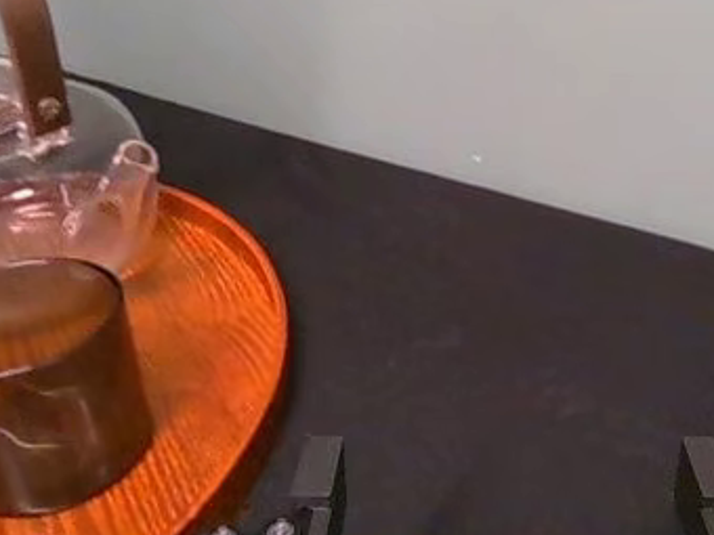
From the viewpoint of this photo, the point at 290,288 is 39.8 centimetres away.
The depth of the point at 624,108 is 40.8 centimetres.
Judging by eye, the point at 185,236 is 43.6 centimetres from the camera.
Looking through the camera, the point at 154,452 is about 31.0 centimetres away.
